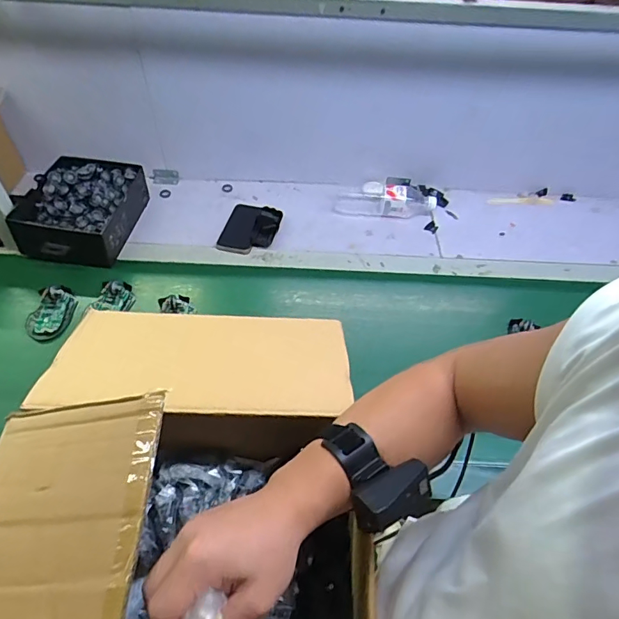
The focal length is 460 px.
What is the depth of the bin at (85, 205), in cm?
95.4
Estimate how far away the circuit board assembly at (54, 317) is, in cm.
84.9
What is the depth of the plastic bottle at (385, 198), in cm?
106.5
